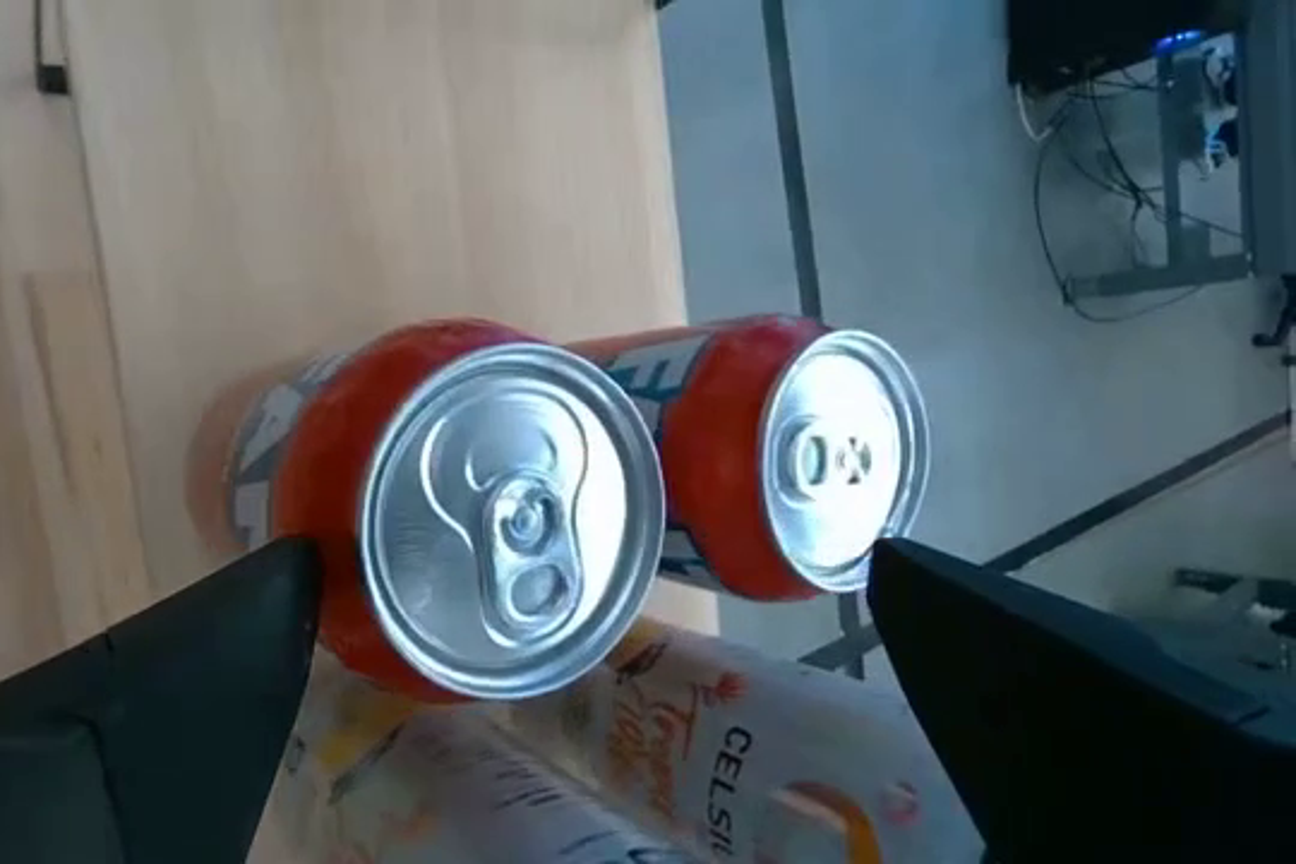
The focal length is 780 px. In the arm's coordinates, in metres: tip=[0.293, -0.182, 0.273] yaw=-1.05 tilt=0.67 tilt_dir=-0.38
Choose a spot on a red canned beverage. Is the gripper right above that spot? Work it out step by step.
Red canned beverage: pixel (450, 452)
Going straight down, the gripper lands at: (558, 554)
Gap right in the picture ≈ -0.020 m
Gap up in the picture ≈ 0.016 m
Picture right, in the arm's axes = (cos(yaw), sin(yaw)) = (cos(-1.05), sin(-1.05)) = (0.498, -0.867)
Picture up, in the arm's axes = (-sin(yaw), cos(yaw)) = (0.867, 0.498)
Move = gap right × picture right + gap up × picture up = -0.020 × (0.498, -0.867) + 0.016 × (0.867, 0.498) = (0.004, 0.025) m
Target = tip + move = (0.293, -0.182) + (0.004, 0.025) = (0.297, -0.157) m
Length of the move = √(0.004² + 0.025²) = 0.025 m
Lined up (within 0.02 m)? 0.025 ≥ 0.02, so no
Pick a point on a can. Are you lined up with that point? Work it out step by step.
Can: pixel (776, 397)
Going straight down, the gripper lands at: (558, 554)
Gap right in the picture ≈ 0.050 m
Gap up in the picture ≈ 0.027 m
Picture right, in the arm's axes = (cos(yaw), sin(yaw)) = (cos(-1.05), sin(-1.05)) = (0.498, -0.867)
Picture up, in the arm's axes = (-sin(yaw), cos(yaw)) = (0.867, 0.498)
Move = gap right × picture right + gap up × picture up = 0.050 × (0.498, -0.867) + 0.027 × (0.867, 0.498) = (0.048, -0.030) m
Target = tip + move = (0.293, -0.182) + (0.048, -0.030) = (0.341, -0.212) m
Length of the move = √(0.048² + (-0.030)²) = 0.057 m
Lined up (within 0.02 m)? 0.057 ≥ 0.02, so no
